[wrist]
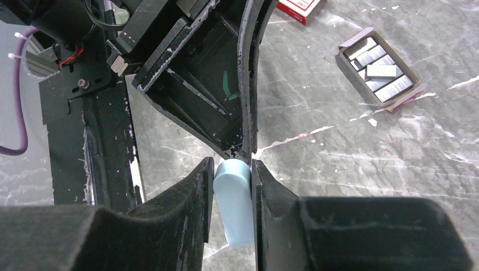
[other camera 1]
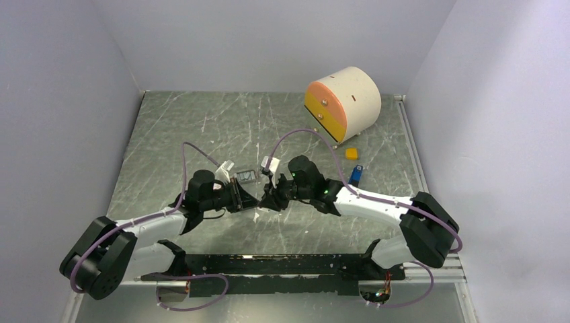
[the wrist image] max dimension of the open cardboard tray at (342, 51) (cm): 8.3
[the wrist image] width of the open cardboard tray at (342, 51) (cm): 5.1
